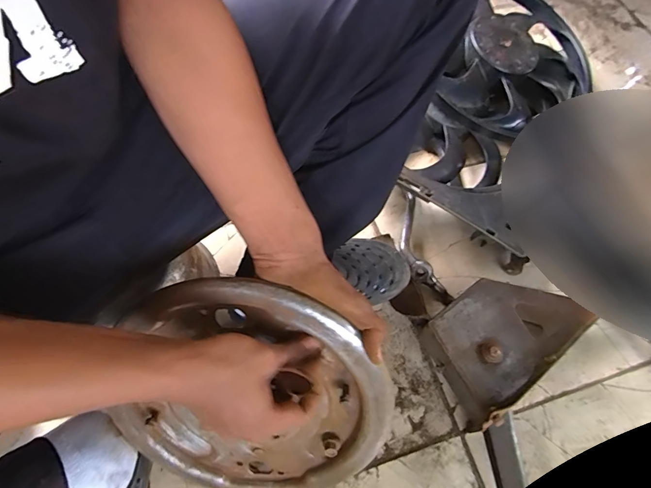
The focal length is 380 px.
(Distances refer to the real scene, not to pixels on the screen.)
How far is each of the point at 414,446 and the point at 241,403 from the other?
0.312m

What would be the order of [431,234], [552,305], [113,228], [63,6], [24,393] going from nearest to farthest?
[63,6] → [24,393] → [113,228] → [552,305] → [431,234]

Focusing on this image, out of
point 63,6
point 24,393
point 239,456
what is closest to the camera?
point 63,6

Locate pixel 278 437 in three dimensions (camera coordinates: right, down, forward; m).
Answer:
(-0.053, 0.217, 0.425)

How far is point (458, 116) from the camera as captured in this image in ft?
2.042

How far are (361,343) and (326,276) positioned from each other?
7.3cm

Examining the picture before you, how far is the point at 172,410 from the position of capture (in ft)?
1.392

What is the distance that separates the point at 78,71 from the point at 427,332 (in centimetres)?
46.4

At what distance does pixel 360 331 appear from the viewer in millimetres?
352

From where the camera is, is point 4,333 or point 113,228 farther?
point 113,228

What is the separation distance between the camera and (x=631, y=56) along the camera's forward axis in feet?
2.654

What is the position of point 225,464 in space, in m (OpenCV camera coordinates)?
(-0.119, 0.263, 0.451)

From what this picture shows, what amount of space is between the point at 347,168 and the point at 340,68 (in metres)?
0.106

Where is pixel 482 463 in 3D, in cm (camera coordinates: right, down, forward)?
(20.0, 28.1, 48.4)

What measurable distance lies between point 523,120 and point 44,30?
2.244 feet

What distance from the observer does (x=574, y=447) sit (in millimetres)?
490

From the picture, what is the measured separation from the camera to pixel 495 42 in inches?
25.92

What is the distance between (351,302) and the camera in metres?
0.336

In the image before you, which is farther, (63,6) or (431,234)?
(431,234)

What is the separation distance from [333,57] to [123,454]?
46.5 cm

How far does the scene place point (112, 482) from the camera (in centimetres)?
39.6

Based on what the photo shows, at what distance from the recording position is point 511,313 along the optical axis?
1.678ft

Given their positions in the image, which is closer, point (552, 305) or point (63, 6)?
point (63, 6)
